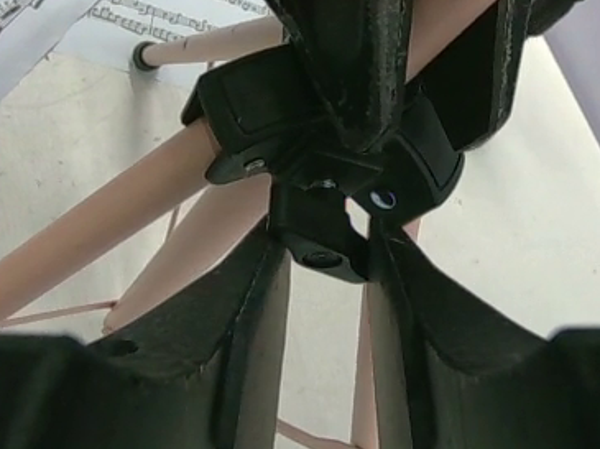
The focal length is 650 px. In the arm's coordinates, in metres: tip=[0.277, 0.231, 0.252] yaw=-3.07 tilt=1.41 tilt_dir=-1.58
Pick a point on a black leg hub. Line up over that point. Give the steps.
Black leg hub: at (313, 155)
Spot straight below the gripper: (327, 232)
Offset right in the picture: about -0.014 m
Offset up in the picture: about 0.007 m
Picture right, in the arm's axes = (cos(yaw), sin(yaw)) = (cos(-3.07), sin(-3.07)) = (-0.997, -0.072)
Picture up, in the arm's axes = (-sin(yaw), cos(yaw)) = (0.072, -0.997)
Move = offset right * picture right + offset up * picture up = -0.014 * (-0.997, -0.072) + 0.007 * (0.072, -0.997) = (0.014, -0.006) m
New position = tip + move = (0.277, 0.231) + (0.014, -0.006) = (0.291, 0.225) m
Length of the move = sqrt(0.014^2 + (-0.006)^2) = 0.015 m
Lined up already (within 0.02 m)? 0.015 < 0.02, so yes
